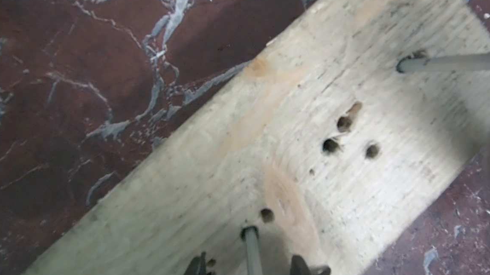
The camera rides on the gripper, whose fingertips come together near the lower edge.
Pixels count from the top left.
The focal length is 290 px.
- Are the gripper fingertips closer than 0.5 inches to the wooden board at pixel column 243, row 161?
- Nope.
